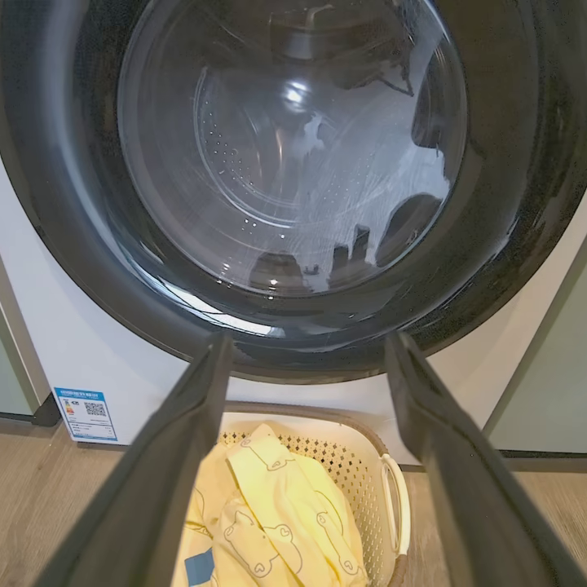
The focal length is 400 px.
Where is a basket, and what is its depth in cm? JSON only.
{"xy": [320, 434], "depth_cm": 52.8}
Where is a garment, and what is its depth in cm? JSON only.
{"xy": [269, 535], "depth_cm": 41.5}
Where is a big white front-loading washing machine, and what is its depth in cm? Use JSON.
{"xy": [288, 172], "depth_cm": 37.2}
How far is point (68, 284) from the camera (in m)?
0.424
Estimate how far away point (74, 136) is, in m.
0.325
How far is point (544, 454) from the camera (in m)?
0.614
